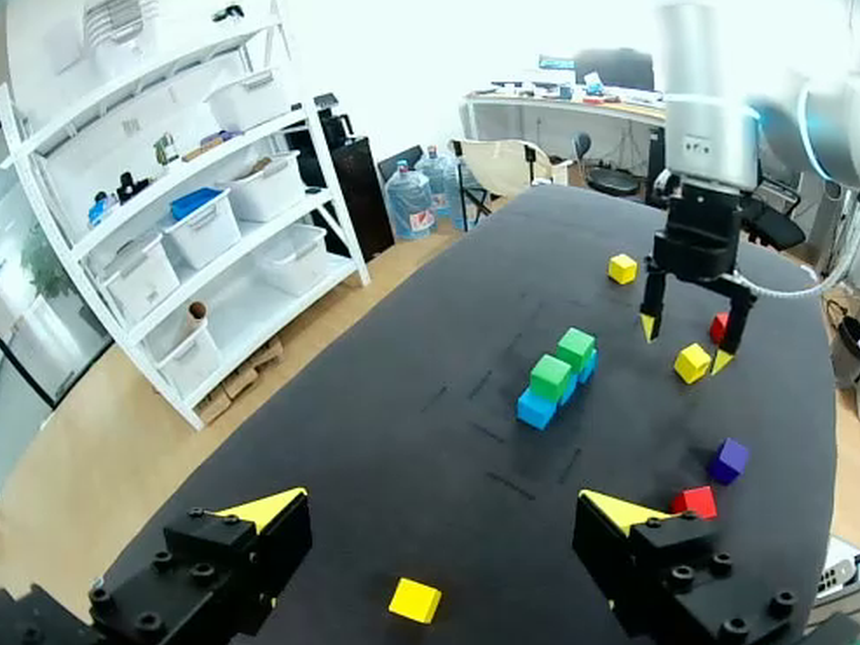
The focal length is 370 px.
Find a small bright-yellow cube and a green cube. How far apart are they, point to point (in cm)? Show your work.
Small bright-yellow cube: pixel (623, 267), depth ≈ 47.2 cm
Green cube: pixel (550, 375), depth ≈ 33.0 cm
Difference in the image plane ≈ 22.0 cm
Depth difference = 47.2 − 33.0 = 14.2 cm
Distance = √(difference in the image plane² + depth difference²) = √(22.0² + 14.2²) = 26.2 cm
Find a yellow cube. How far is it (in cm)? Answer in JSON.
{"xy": [414, 602], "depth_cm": 23.9}
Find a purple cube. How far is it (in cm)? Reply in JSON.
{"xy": [728, 466], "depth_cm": 25.6}
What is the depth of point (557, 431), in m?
0.35
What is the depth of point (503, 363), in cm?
42.6
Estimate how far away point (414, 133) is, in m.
2.15
